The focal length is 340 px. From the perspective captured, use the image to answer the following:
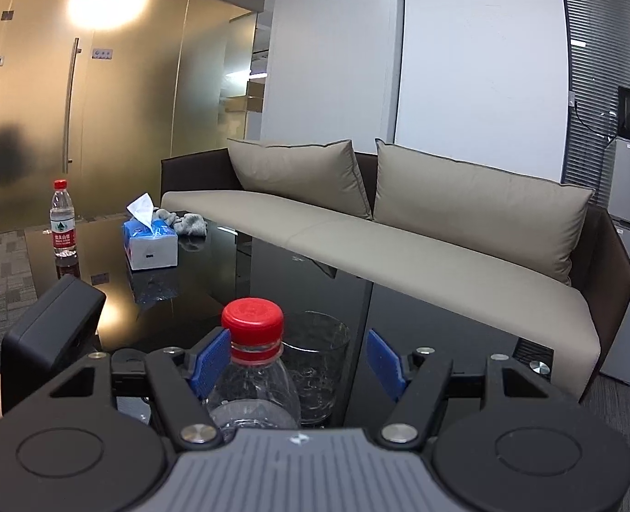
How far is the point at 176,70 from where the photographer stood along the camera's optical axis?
9.335 feet

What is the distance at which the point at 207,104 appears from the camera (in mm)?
3267

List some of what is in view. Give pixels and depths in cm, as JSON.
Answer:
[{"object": "grey cloth", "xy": [185, 224], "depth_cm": 92.4}, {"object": "tissue box", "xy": [150, 242], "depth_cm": 65.4}, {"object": "beige sofa", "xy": [394, 240], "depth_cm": 127.8}, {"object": "cap", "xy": [252, 320], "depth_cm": 14.1}]

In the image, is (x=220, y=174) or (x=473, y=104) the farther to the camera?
(x=220, y=174)

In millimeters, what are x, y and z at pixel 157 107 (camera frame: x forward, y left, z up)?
(2841, 1524, 1454)

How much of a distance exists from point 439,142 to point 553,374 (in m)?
1.330

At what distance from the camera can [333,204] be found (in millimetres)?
1670

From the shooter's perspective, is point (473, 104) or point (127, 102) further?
point (127, 102)

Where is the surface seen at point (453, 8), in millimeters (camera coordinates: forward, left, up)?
(1379, -771, 1339)

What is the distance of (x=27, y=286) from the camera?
1.390 m

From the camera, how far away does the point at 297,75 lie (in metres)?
2.108

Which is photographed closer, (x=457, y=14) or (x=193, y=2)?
(x=457, y=14)

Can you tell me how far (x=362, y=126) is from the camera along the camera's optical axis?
1.894 metres

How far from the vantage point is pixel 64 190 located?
2.077 feet

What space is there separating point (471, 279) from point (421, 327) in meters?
0.494

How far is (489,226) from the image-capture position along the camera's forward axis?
1.225 metres

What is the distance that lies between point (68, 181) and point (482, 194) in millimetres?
3112

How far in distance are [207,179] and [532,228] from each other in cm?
176.7
